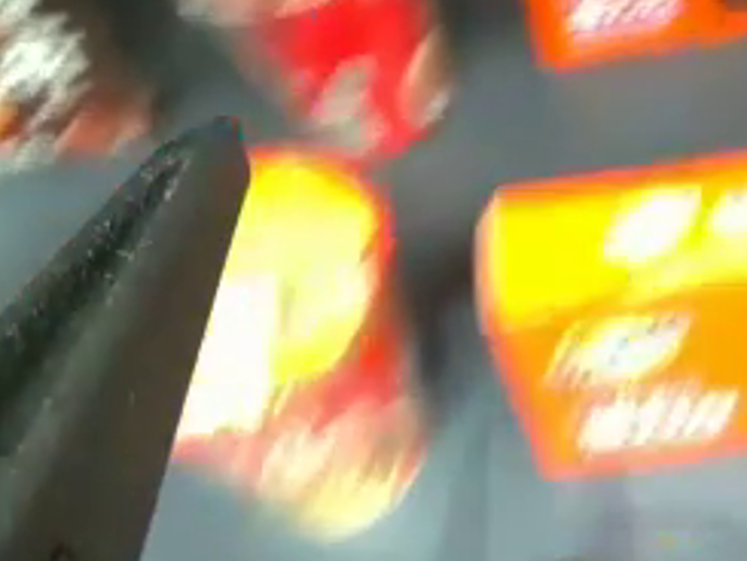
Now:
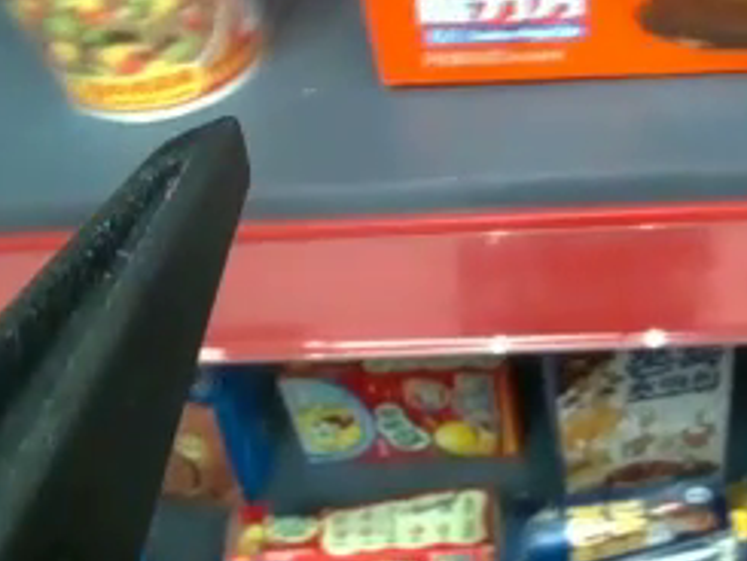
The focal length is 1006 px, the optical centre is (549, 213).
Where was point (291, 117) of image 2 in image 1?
[472, 509]
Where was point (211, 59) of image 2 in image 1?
[396, 470]
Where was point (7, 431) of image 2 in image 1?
on the gripper
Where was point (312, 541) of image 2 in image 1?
out of view
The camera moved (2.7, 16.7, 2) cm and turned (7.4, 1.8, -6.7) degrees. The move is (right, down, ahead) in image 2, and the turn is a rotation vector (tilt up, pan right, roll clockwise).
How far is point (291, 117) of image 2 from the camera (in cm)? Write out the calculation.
In image 1: (472, 509)
Lens distortion: small
Without the rotation = (472, 509) rotated by (-7.4, -1.8, 6.7) degrees = (392, 644)
Disparity in y = 644 - 117 = 527 px
Pixels from centre = 644 - 213 = 431 px
Depth = (focal length * move down - pixels from centre * move ahead) / disparity = (1006 * 16.7 - 431 * 2) / 527 = (16800.2 - 862) / 527 = 15938.2 / 527 = 30.2 cm
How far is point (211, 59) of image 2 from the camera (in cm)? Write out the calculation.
In image 1: (396, 470)
Lens distortion: small
Without the rotation = (396, 470) rotated by (-7.4, -1.8, 6.7) degrees = (318, 593)
Disparity in y = 593 - 59 = 534 px
Pixels from centre = 593 - 213 = 380 px
Depth = (focal length * move down - pixels from centre * move ahead) / disparity = (1006 * 16.7 - 380 * 2) / 534 = (16800.2 - 760) / 534 = 16040.2 / 534 = 30.0 cm
